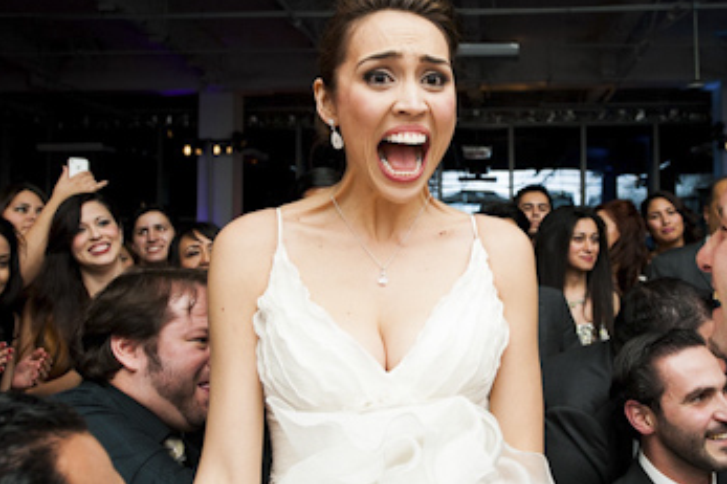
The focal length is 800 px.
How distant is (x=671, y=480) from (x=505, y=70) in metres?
10.1

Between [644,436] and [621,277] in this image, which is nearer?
[644,436]

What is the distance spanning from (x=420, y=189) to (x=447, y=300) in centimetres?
21

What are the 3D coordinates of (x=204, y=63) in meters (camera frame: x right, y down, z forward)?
(-2.28, -2.59, 11.73)

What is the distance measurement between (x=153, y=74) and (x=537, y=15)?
5920mm

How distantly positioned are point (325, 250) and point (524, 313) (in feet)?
1.28

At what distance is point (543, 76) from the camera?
1161 cm

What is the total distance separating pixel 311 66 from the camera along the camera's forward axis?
39.5 feet

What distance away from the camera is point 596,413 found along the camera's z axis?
2578mm

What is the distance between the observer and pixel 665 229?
5.29m

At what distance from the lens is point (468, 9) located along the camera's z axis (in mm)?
8334

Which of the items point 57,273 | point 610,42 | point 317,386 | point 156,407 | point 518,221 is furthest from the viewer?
point 610,42

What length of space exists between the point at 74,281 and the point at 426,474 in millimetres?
3018

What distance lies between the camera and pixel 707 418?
7.36ft

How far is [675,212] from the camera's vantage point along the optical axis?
5.34m

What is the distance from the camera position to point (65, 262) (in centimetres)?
389

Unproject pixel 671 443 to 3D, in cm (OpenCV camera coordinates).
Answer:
(90, 59, 227)

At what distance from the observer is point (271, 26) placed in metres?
11.0

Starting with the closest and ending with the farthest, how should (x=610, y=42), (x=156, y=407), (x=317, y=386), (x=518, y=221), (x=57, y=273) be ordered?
(x=317, y=386) → (x=156, y=407) → (x=57, y=273) → (x=518, y=221) → (x=610, y=42)

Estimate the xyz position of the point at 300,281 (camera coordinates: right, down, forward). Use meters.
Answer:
(-0.11, 0.07, 1.43)

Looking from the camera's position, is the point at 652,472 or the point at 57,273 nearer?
the point at 652,472

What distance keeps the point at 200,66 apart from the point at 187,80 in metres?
0.93

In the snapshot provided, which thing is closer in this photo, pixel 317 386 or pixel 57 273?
pixel 317 386
